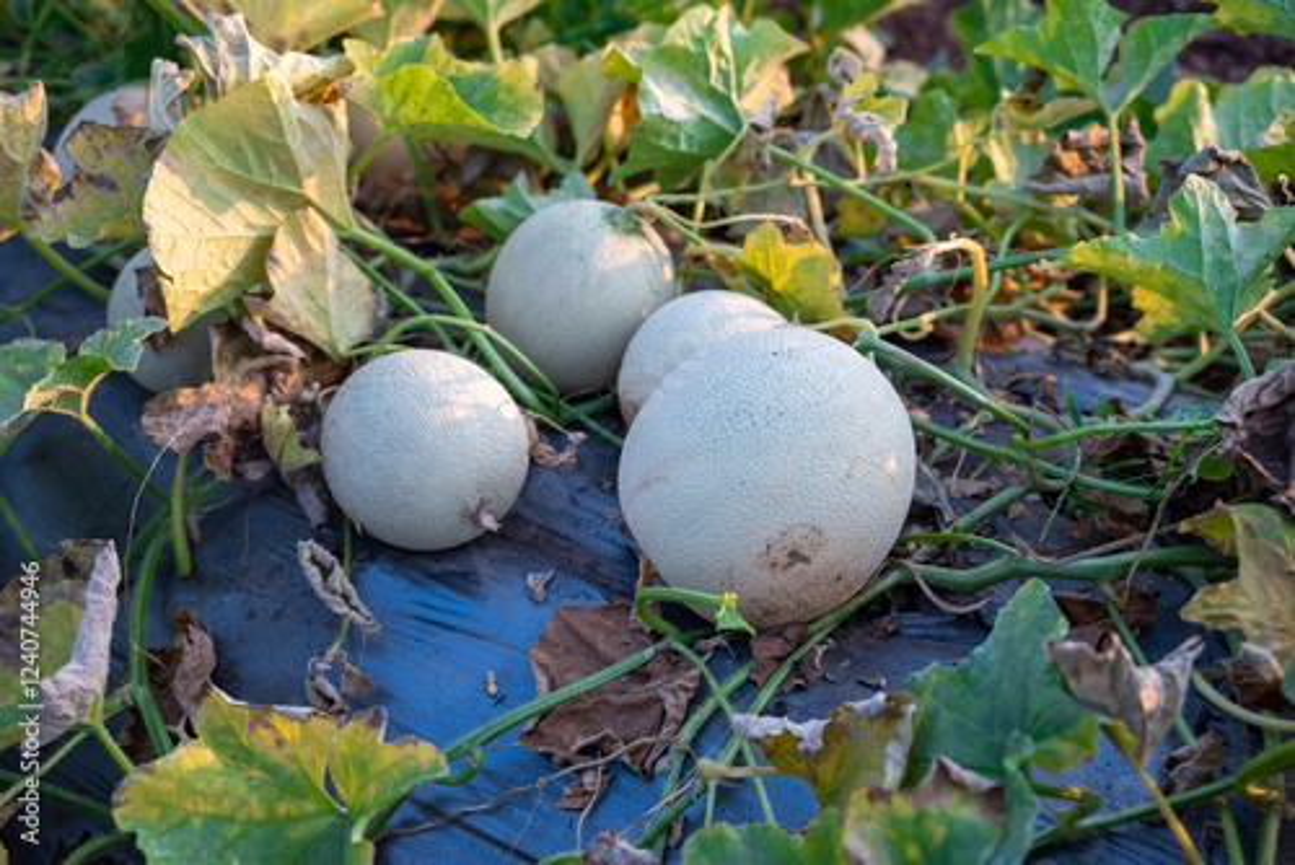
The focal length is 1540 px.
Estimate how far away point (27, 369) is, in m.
0.798
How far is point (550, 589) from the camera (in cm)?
83.3
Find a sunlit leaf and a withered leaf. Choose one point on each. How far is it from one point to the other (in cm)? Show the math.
Sunlit leaf: at (247, 179), depth ≈ 84.1 cm
Withered leaf: at (612, 703), depth ≈ 75.3 cm
Difference across the image ≈ 33.7 cm
Depth difference = 84.1 - 75.3 = 8.8 cm
Straight-line distance = √(difference across the image² + depth difference²) = √(33.7² + 8.8²) = 34.8 cm
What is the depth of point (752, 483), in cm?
73.1
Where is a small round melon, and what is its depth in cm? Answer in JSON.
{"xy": [770, 472], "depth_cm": 73.0}
